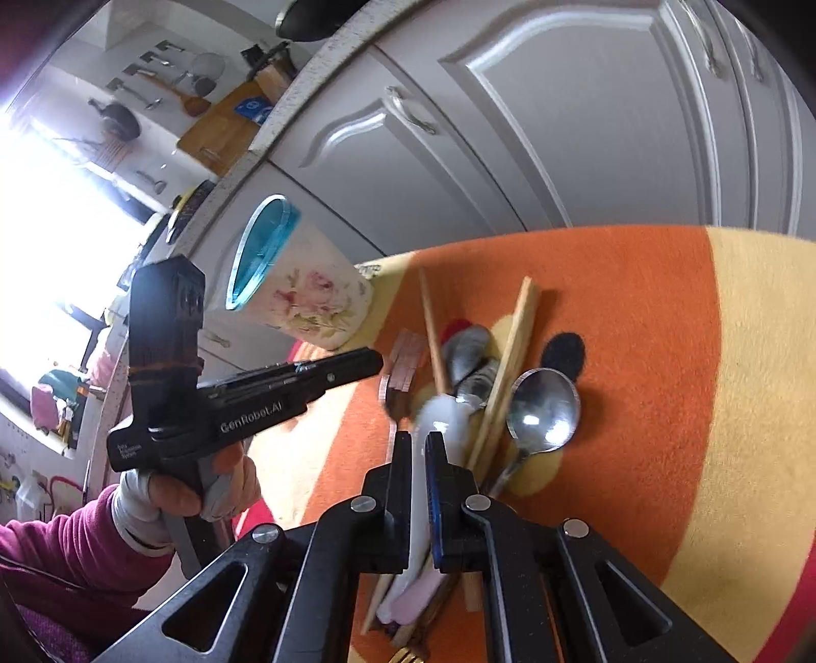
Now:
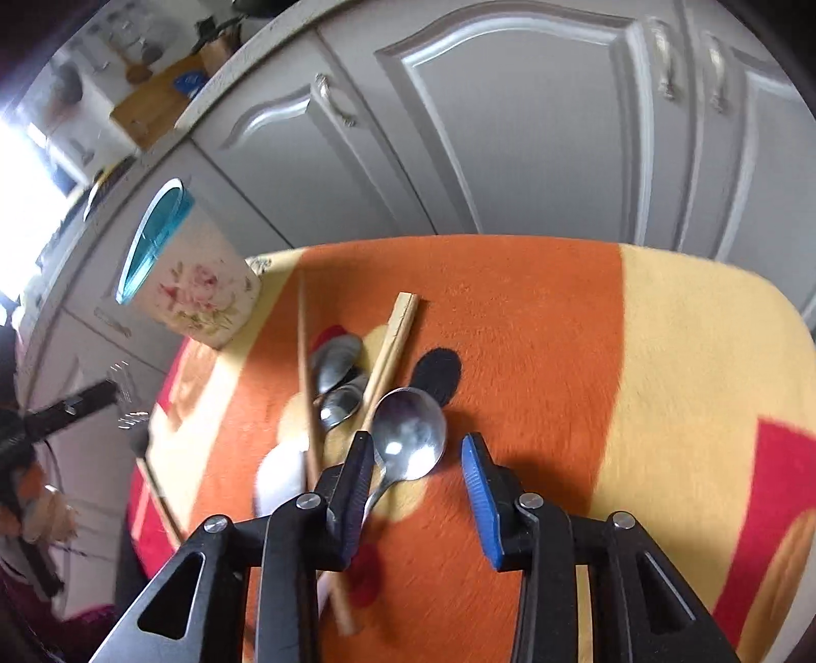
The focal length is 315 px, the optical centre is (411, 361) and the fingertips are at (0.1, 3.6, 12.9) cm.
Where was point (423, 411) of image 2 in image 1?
[557, 390]
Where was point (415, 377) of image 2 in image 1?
[544, 361]
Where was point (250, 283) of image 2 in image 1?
[363, 287]
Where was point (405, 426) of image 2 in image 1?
[540, 405]
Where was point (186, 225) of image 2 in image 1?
[296, 233]
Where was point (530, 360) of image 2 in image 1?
[644, 338]
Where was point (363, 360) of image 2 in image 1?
[492, 349]
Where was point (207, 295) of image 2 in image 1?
[324, 298]
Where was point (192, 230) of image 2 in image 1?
[302, 237]
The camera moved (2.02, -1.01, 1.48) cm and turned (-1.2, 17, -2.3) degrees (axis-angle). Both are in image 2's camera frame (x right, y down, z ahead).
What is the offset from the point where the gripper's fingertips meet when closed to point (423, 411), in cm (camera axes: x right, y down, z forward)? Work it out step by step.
In image 1: (557, 390)
Lens distortion: too large to triangulate
Depth ≈ 13.7 cm
Right of the camera = (x − centre x) × depth ÷ focal length = (423 − 411) × 13.7 ÷ 315 = 0.5 cm
Down from the camera = (y − centre y) × depth ÷ focal length = (411 − 361) × 13.7 ÷ 315 = 2.2 cm
Offset = (right, down, depth) − fingertips = (0.5, 2.2, 13.7) − (0.1, 3.6, 12.9) = (0.4, -1.4, 0.8) cm
Would the fingertips close on that exact spot? maybe
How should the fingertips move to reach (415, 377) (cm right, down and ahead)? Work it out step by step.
In image 1: (544, 361)
Lens distortion: too large to triangulate
Depth ≈ 16.5 cm
Right of the camera = (x − centre x) × depth ÷ focal length = (415 − 411) × 16.5 ÷ 315 = 0.2 cm
Down from the camera = (y − centre y) × depth ÷ focal length = (377 − 361) × 16.5 ÷ 315 = 0.8 cm
Offset = (right, down, depth) − fingertips = (0.2, 0.8, 16.5) − (0.1, 3.6, 12.9) = (0.1, -2.8, 3.6) cm
Would the fingertips close on that exact spot? no
